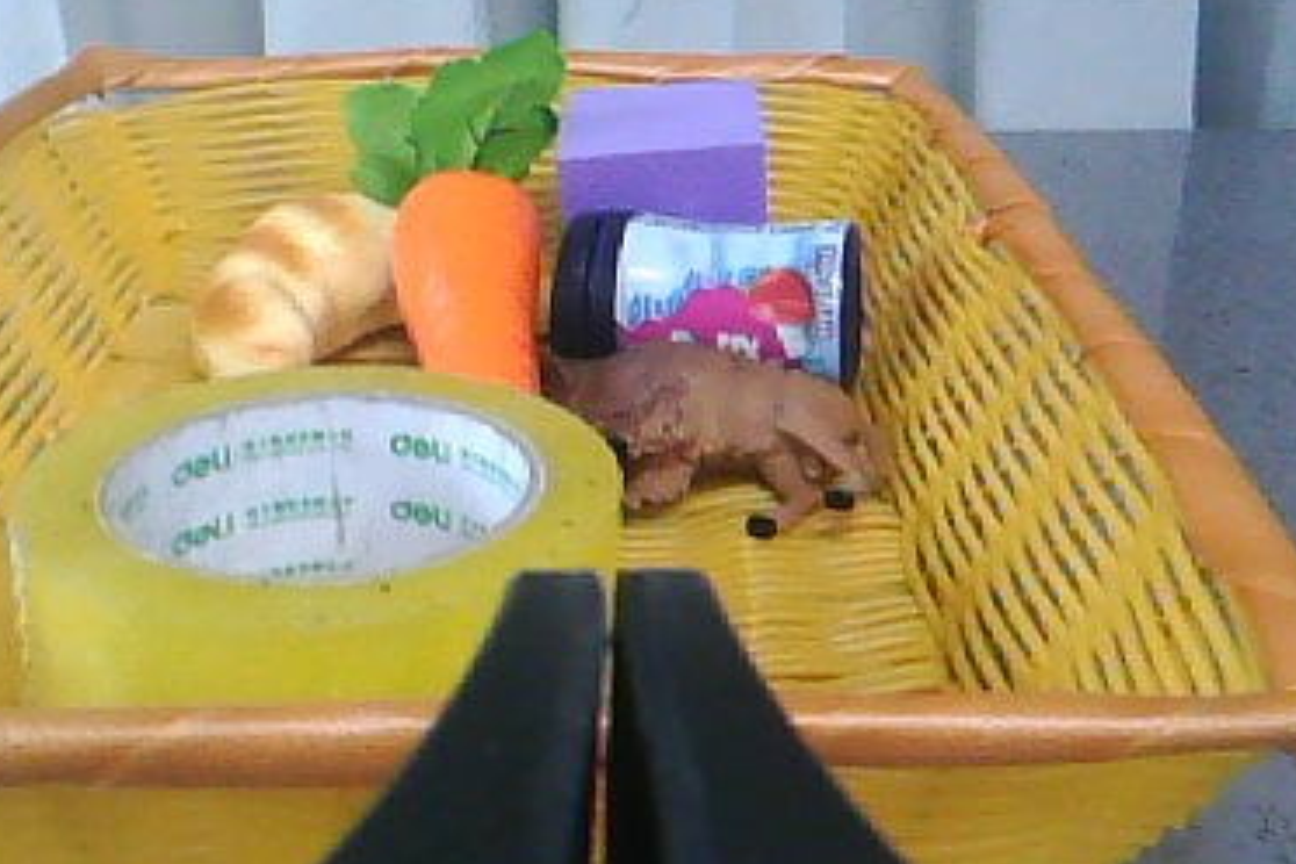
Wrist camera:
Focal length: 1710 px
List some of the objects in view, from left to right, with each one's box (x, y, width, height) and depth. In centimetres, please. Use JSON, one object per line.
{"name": "yellow tape roll", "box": [10, 366, 610, 338], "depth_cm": 35.7}
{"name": "toy bread", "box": [192, 192, 209, 184], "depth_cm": 46.6}
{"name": "orange toy carrot", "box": [345, 31, 219, 363], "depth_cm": 49.3}
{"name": "brown toy animal", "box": [543, 341, 345, 196], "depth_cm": 39.5}
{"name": "purple block", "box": [557, 80, 213, 143], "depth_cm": 47.9}

